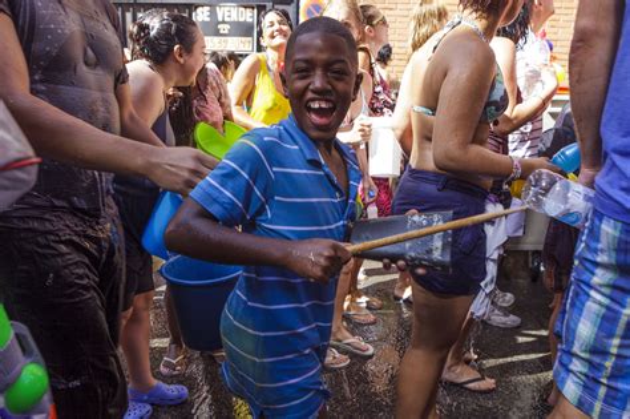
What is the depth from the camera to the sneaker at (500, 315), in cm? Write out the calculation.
Edges: (487, 311), (519, 326)
True span parallel to the image plane ≈ 26.4 cm
Span in pixels = √((519 - 487)² + (326 - 311)²) = 35 px
Focal length ≈ 540 px
Depth = focal length · true span / span in pixels = 540 · 26.4 / 35 = 407.3 cm
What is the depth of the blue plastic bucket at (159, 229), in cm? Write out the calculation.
Edges: (167, 191), (154, 256)
True span parallel to the image plane ≈ 29.0 cm
Span in pixels = √((167 - 154)² + (256 - 191)²) = 66 px
Depth = focal length · true span / span in pixels = 540 · 29.0 / 66 = 237.3 cm
